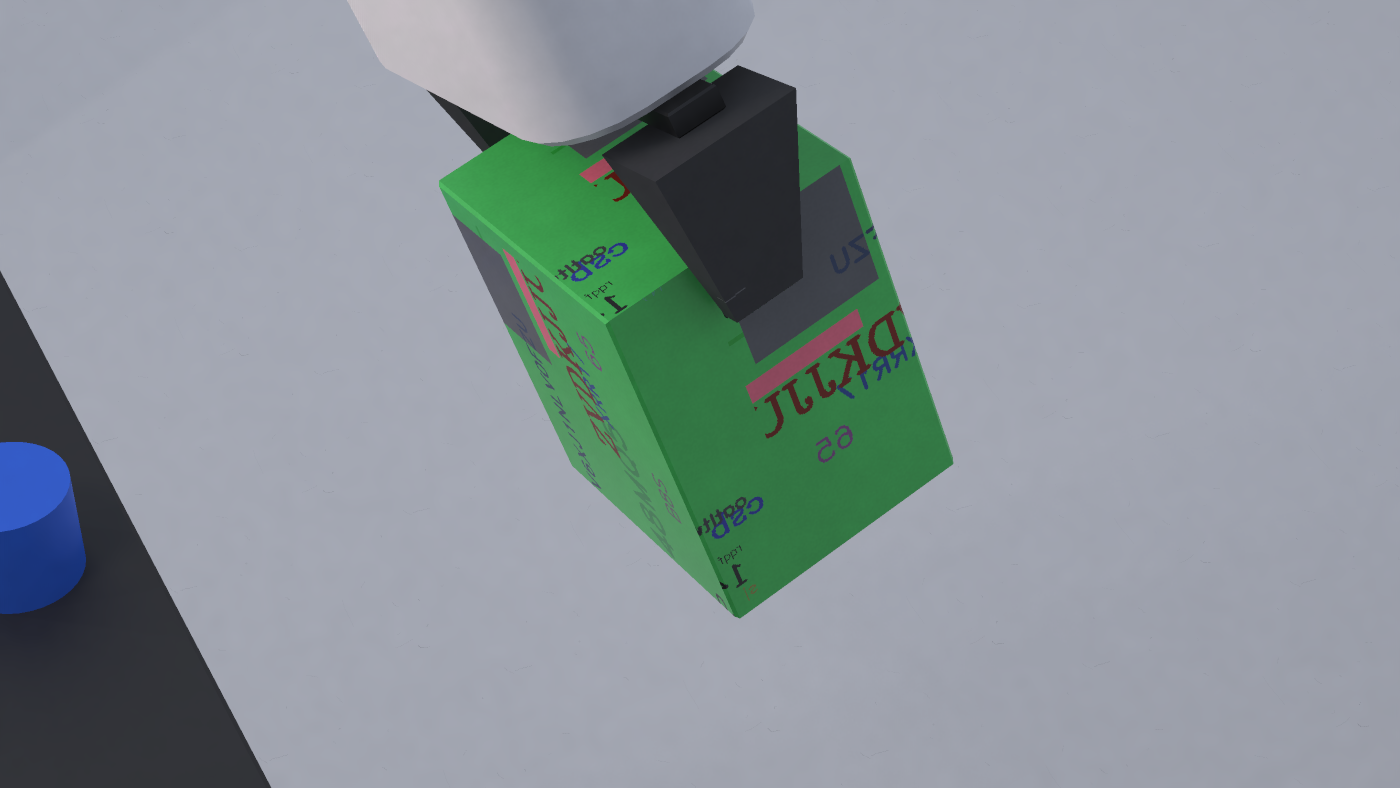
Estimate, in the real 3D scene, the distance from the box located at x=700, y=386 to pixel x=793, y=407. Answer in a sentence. distance from the box located at x=700, y=386 to pixel x=793, y=407 is roughly 3 cm
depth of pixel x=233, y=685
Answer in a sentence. The distance from the camera to pixel x=233, y=685 is 221 cm.
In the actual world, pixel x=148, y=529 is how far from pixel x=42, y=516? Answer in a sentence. The direct distance between pixel x=148, y=529 and pixel x=42, y=516 works out to 146 cm.
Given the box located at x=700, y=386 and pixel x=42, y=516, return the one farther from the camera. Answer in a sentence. Between the box located at x=700, y=386 and pixel x=42, y=516, the one lying at greater depth is pixel x=42, y=516.
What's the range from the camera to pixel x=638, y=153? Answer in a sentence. The distance from the camera to pixel x=638, y=153 is 53 cm.
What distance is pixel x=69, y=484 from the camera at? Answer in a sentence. Looking through the camera, pixel x=69, y=484 is about 93 cm away.
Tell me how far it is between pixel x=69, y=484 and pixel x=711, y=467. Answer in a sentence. The distance of pixel x=69, y=484 from pixel x=711, y=467 is about 42 cm.
